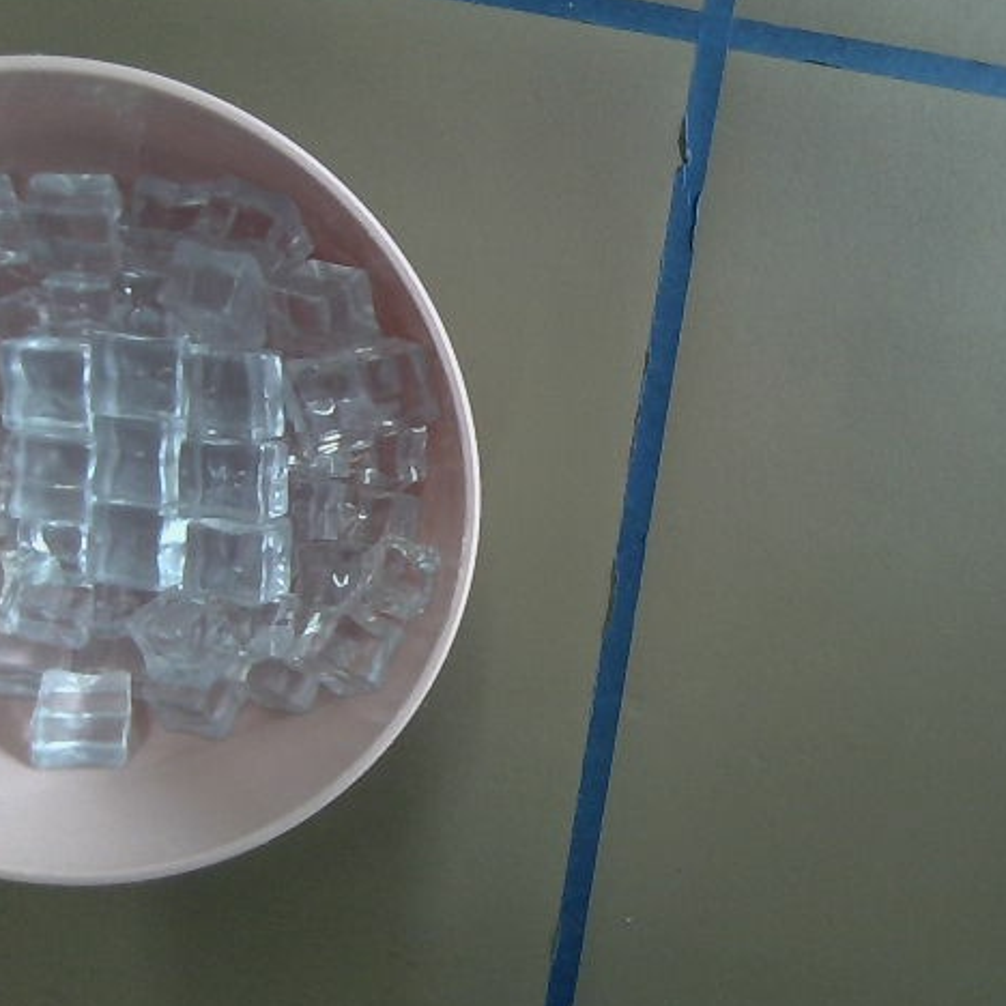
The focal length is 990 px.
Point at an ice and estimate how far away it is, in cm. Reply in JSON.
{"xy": [80, 721], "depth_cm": 29.0}
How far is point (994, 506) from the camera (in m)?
0.35
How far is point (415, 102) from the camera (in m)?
0.32
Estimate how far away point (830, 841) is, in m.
0.36
